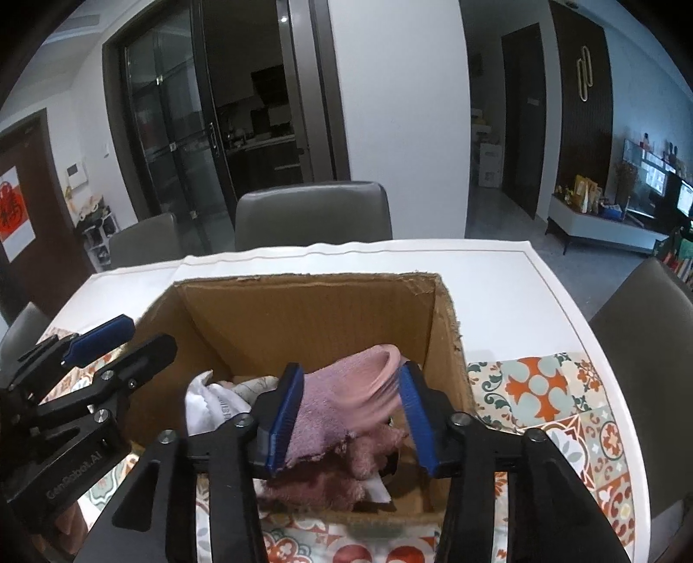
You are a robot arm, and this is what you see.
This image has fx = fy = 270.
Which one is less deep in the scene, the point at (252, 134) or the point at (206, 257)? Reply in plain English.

The point at (206, 257) is closer.

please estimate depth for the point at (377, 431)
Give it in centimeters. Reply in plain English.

Roughly 15.0 cm.

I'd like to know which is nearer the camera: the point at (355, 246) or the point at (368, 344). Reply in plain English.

That would be the point at (368, 344).

